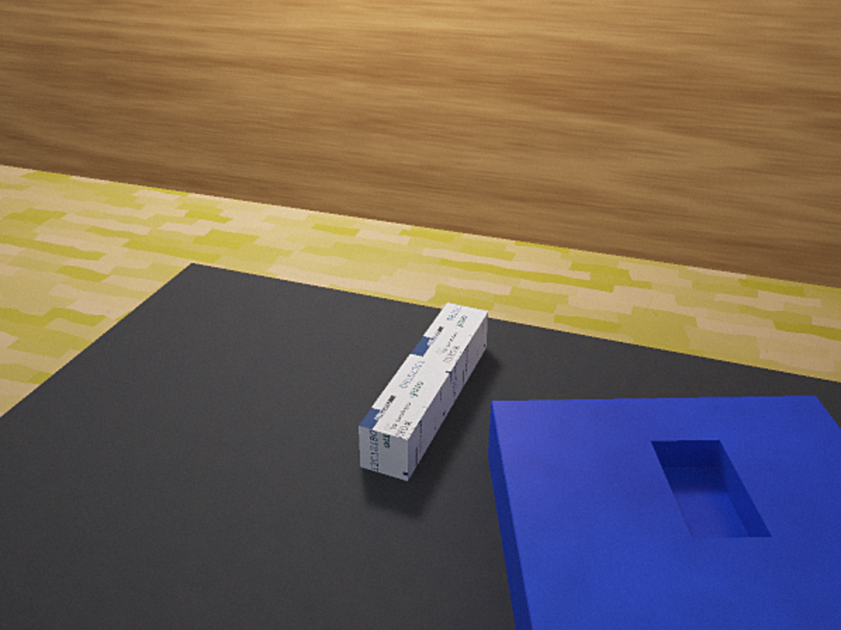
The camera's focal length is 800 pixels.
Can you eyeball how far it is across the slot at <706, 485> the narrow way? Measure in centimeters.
Approximately 2.9 centimeters.
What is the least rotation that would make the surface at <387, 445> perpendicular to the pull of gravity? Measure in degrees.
Approximately 90°.
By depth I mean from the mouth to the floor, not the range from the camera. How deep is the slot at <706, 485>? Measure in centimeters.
Approximately 1.5 centimeters.
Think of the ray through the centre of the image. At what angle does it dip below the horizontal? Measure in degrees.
Approximately 32°.
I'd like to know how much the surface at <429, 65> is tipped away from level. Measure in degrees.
Approximately 90°.
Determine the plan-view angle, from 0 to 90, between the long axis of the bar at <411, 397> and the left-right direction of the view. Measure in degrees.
Approximately 68°.
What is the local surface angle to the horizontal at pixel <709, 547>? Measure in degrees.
Approximately 0°.
